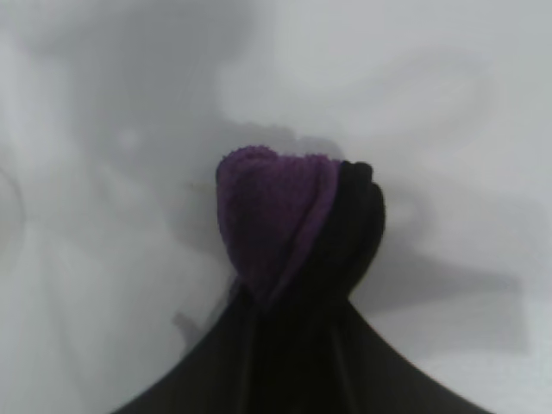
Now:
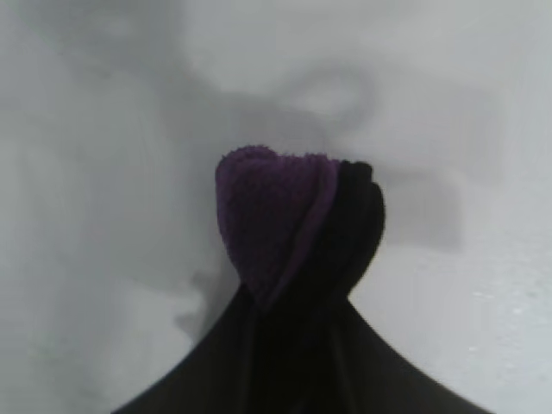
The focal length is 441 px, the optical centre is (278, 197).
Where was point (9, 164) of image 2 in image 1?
[127, 300]
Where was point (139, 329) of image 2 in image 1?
out of view
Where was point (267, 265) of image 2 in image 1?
moved
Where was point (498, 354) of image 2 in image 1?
out of view
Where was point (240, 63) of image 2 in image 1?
hidden
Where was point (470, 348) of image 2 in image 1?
out of view
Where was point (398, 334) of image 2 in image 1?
out of view
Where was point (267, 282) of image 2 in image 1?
moved
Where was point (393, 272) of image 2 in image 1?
out of view
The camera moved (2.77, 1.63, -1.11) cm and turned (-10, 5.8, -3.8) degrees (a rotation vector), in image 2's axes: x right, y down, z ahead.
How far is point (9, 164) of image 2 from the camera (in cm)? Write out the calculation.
Same point in image 1: (127, 300)
Lens distortion: small
Without the rotation = (127, 300) rotated by (10, -5.8, 3.8) degrees = (75, 212)
Shift in x = 75 - 9 = 66 px
Pixels from centre = 75 - 278 = -203 px
Depth = (focal length * move right - pixels from centre * move ahead) / shift = (441 * 2.77 - (-203) * (-1.11)) / 66 = (1221.57 - 225.33) / 66 = 996.24 / 66 = 15.1 cm
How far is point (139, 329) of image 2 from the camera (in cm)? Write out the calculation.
Same point in image 1: out of view, so can't triangulate
Estimated depth ≈ 16.1 cm
